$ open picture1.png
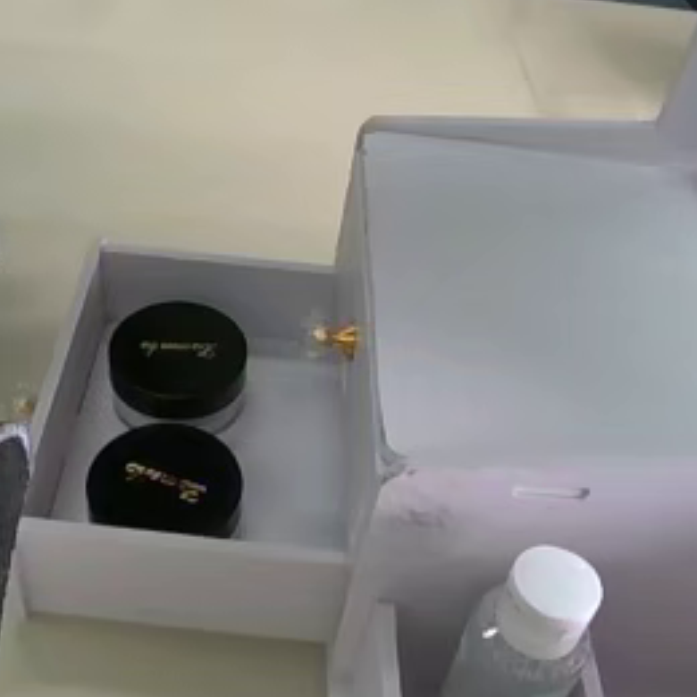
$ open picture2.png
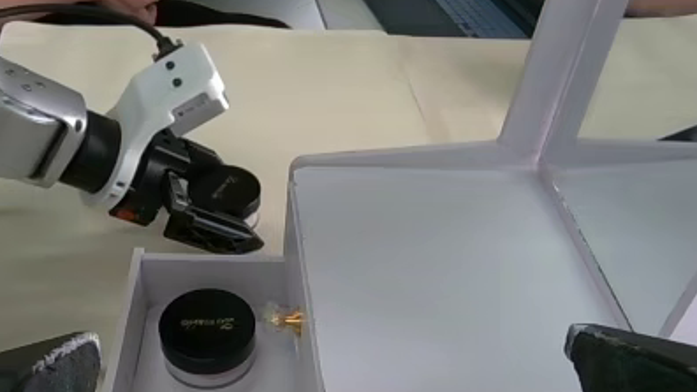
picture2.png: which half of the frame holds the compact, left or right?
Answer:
left
